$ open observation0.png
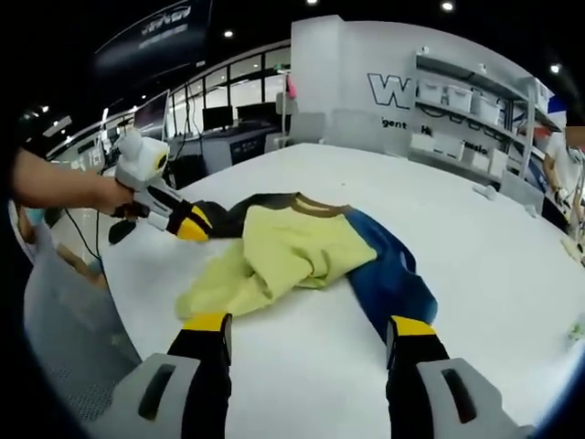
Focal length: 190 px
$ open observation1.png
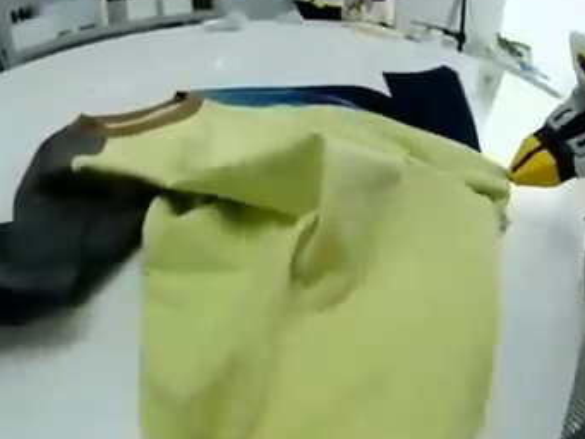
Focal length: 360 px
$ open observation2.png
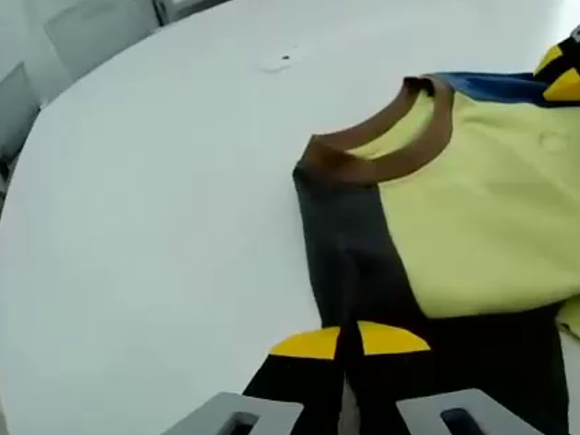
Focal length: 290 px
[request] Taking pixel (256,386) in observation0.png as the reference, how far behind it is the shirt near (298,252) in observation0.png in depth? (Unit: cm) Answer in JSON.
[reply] {"value_cm": 12.4}
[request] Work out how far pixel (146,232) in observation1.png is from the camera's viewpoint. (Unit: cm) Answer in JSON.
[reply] {"value_cm": 18.3}
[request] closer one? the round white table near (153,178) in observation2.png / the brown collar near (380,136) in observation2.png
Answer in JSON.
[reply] {"value": "brown collar"}
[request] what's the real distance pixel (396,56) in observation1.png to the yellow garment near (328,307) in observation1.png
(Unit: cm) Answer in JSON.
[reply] {"value_cm": 95.3}
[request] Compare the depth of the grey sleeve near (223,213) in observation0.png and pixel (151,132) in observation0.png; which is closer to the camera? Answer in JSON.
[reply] {"value": "grey sleeve near (223,213) in observation0.png"}
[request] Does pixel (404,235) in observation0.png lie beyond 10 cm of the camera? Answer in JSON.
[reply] {"value": true}
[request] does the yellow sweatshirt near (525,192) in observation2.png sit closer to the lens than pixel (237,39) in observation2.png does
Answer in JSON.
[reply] {"value": true}
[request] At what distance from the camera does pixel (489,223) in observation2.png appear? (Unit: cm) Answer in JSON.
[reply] {"value_cm": 11.8}
